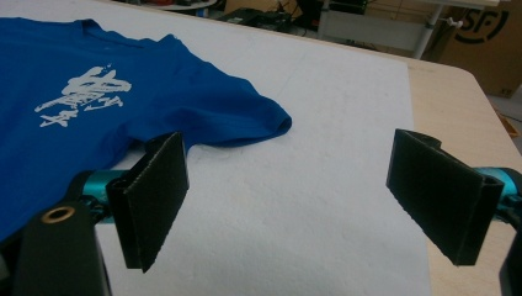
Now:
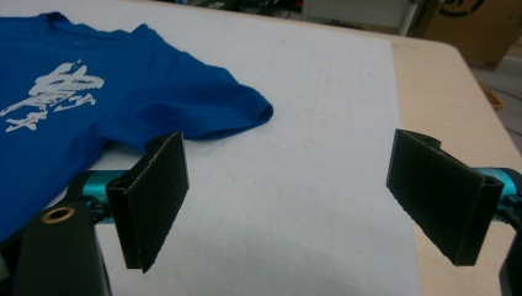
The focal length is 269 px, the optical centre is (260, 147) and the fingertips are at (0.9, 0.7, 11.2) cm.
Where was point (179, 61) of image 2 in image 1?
[202, 70]
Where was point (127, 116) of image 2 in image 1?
[153, 119]
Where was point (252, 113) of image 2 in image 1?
[271, 124]
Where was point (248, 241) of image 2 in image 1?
[263, 246]
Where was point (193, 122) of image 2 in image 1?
[215, 129]
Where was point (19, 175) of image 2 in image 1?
[50, 168]
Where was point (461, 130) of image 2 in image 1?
[476, 154]
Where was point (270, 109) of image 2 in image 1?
[288, 121]
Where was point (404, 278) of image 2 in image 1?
[416, 294]
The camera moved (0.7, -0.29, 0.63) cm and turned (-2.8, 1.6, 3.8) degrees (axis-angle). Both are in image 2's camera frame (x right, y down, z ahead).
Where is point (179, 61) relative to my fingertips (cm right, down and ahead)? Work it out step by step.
Same point in image 1: (202, 70)
Lens distortion: small
Corrected for the turn = (202, 70) rotated by (2.8, -1.6, -3.8) degrees = (188, 59)
Parallax in x = 188 − 179 = 9 px, too small to triangulate
Depth by eye ≈ 24.9 cm
Right of the camera ≈ -7.6 cm
Down from the camera ≈ -8.1 cm
Offset = (right, down, depth) − fingertips = (-7.6, -8.1, 24.9) − (0.9, 0.7, 11.2) = (-8.5, -8.8, 13.7) cm
If I closed now, would that point be between the fingertips? no
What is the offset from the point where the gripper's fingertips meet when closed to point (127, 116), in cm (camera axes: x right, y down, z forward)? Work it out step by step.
Same point in image 1: (153, 119)
Lens distortion: small
Corrected for the turn = (153, 119) rotated by (2.8, -1.6, -3.8) degrees = (141, 113)
Parallax in x = 141 − 127 = 14 px
Pixels from centre = 141 − 260 = -119 px
Depth = (focal length × move right − pixels from centre × move ahead) / parallax = (269 × 0.7 − (-119) × 0.63) / 14 = (188.3 − (-74.97)) / 14 = 263.27 / 14 = 18.8 cm
Right of the camera = (x − centre x) × depth / focal length = (127 − 260) × 18.8 / 269 = -9.3 cm
Down from the camera = (y − centre y) × depth / focal length = (116 − 147) × 18.8 / 269 = -2.2 cm
Offset = (right, down, depth) − fingertips = (-9.3, -2.2, 18.8) − (0.9, 0.7, 11.2) = (-10.2, -2.9, 7.6) cm
If I closed now, would that point be between the fingertips? no
